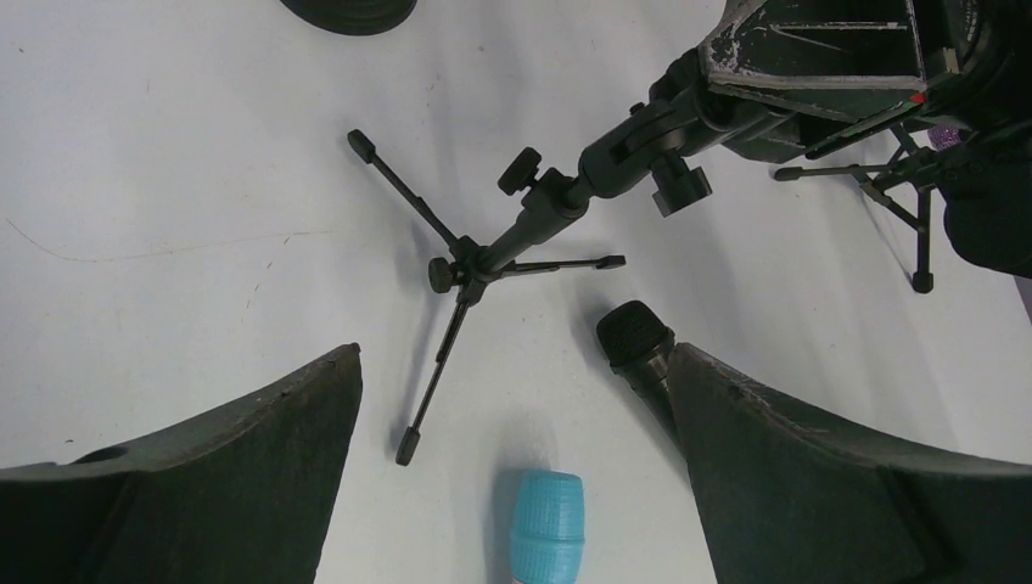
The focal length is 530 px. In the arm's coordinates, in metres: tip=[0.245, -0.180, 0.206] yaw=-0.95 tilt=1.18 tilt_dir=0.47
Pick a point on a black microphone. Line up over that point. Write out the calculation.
Black microphone: pixel (635, 337)
Spot straight below the gripper: (411, 406)
Gap right in the picture ≈ 0.140 m
Gap up in the picture ≈ 0.045 m
Picture right, in the arm's axes = (cos(yaw), sin(yaw)) = (cos(-0.95), sin(-0.95)) = (0.582, -0.813)
Picture up, in the arm's axes = (-sin(yaw), cos(yaw)) = (0.813, 0.582)
Move = gap right · picture right + gap up · picture up = 0.140 · (0.582, -0.813) + 0.045 · (0.813, 0.582) = (0.118, -0.088) m
New position = tip + move = (0.245, -0.180) + (0.118, -0.088) = (0.363, -0.268) m
Length of the move = √(0.118² + (-0.088)²) = 0.147 m
Lined up to begin with (within 0.02 m)? 0.147 ≥ 0.02, so no
